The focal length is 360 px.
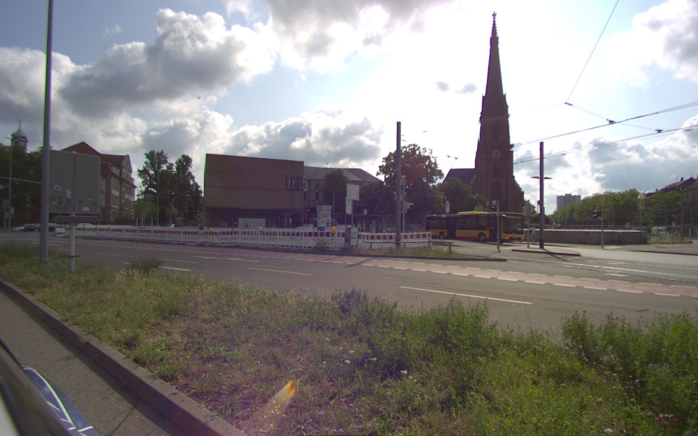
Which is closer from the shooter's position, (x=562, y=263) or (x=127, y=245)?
(x=562, y=263)

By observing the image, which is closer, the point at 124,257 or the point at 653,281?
the point at 653,281

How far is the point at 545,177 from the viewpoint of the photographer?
24455 millimetres

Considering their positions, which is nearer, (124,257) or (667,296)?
(667,296)

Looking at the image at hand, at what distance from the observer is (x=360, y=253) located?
1750 cm

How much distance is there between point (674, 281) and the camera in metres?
10.4

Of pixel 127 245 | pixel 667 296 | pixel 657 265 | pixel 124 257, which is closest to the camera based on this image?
pixel 667 296

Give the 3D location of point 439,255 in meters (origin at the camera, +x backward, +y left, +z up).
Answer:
(-16.33, -4.31, -1.69)

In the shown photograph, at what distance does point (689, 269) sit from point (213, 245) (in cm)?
2552

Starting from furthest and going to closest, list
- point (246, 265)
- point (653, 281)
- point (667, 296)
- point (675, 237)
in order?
point (675, 237) > point (246, 265) > point (653, 281) > point (667, 296)

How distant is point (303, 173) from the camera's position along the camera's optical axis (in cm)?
3536

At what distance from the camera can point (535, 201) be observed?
27.1 metres

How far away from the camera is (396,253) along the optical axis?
58.5 feet

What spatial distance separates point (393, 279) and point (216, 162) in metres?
26.3

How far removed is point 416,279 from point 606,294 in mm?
4411

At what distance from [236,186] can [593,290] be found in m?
29.2

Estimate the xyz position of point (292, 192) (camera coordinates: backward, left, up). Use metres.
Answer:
(-34.90, 4.95, 2.33)

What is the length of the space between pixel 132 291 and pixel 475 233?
31.8m

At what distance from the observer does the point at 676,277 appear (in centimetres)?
1147

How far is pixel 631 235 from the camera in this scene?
3537 centimetres

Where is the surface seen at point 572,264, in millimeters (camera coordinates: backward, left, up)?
(-15591, -9830, -1988)

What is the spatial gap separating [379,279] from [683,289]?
7.54 metres

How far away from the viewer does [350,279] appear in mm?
10301
